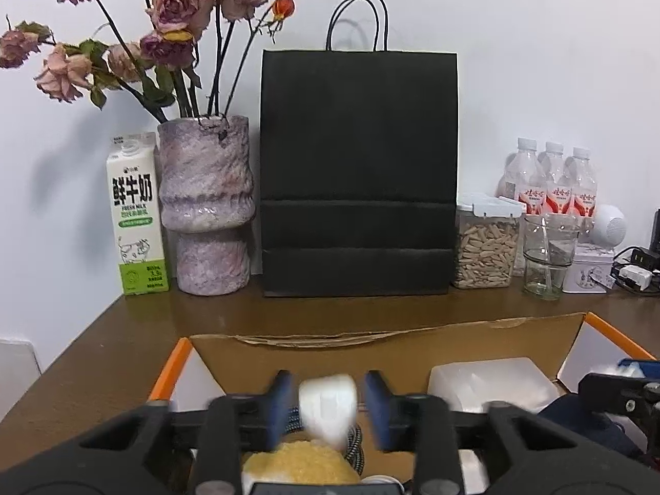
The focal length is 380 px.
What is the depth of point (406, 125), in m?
0.446
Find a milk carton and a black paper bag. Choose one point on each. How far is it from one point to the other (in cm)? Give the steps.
Milk carton: pixel (137, 213), depth ~ 48.7 cm
Black paper bag: pixel (357, 172), depth ~ 46.9 cm
Difference across the image ~ 30.9 cm
Depth difference = 48.7 - 46.9 = 1.8 cm
Distance = sqrt(difference across the image**2 + depth difference**2) = sqrt(30.9**2 + 1.8**2) = 31.0 cm
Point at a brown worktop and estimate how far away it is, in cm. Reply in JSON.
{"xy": [91, 377], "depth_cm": 32.1}
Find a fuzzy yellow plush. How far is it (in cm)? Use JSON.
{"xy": [298, 462], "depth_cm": 14.9}
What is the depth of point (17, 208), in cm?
56.3
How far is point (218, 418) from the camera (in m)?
0.086
